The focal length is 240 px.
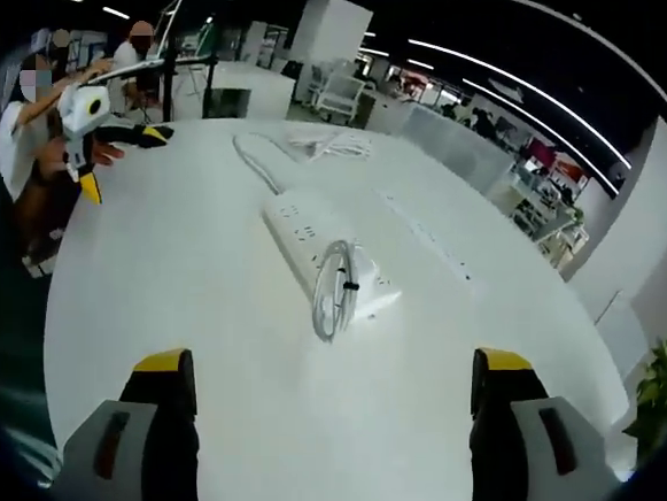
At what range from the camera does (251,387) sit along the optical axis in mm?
172

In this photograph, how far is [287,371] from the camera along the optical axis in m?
0.19

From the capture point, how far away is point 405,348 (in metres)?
0.24

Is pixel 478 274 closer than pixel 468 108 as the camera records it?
Yes

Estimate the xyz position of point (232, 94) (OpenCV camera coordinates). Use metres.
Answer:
(-0.962, -1.481, 1.816)

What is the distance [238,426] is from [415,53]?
6232 millimetres

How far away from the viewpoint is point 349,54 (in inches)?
140.31

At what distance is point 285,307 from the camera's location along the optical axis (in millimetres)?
241

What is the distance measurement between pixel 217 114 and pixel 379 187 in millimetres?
2333

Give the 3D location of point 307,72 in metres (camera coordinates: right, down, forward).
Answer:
(-0.490, -3.284, 3.597)

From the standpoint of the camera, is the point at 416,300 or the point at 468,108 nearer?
the point at 416,300

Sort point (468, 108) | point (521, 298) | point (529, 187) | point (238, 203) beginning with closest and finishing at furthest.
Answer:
point (238, 203)
point (521, 298)
point (529, 187)
point (468, 108)

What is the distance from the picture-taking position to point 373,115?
2796 millimetres

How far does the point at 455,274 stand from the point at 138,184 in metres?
0.56

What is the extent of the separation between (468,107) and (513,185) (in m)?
3.33

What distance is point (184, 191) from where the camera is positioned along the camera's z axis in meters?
0.32

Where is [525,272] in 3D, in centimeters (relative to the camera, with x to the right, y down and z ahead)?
(49.8, 5.9, 48.4)

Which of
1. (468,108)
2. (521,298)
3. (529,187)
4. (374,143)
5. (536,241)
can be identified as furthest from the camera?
(468,108)

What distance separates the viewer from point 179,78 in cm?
122.6

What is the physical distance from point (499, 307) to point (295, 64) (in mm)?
4949

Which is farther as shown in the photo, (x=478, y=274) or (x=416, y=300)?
(x=478, y=274)

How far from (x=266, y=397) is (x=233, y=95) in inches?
97.19

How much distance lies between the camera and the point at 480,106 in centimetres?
362.3
